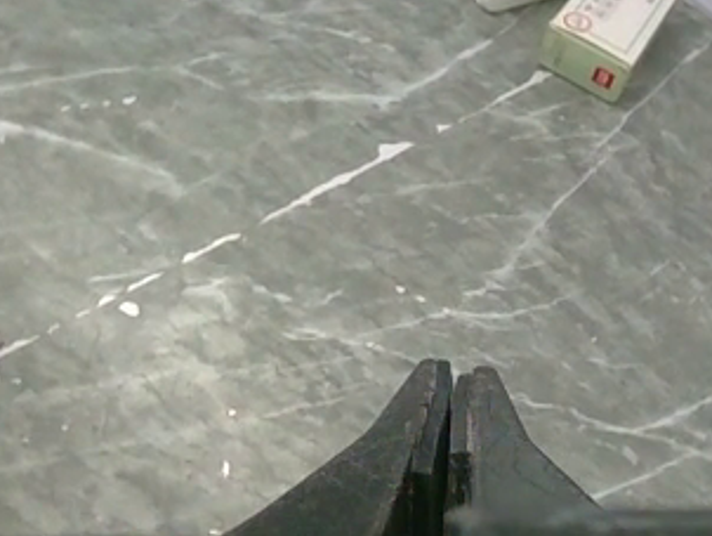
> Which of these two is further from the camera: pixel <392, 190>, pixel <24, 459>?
pixel <392, 190>
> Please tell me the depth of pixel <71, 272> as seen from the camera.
~42.7 centimeters
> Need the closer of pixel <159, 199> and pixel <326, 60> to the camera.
pixel <159, 199>
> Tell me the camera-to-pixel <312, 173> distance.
~48.4 centimeters
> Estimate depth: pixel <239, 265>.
~44.3 centimeters
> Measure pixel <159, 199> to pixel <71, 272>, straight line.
~5.6 centimeters
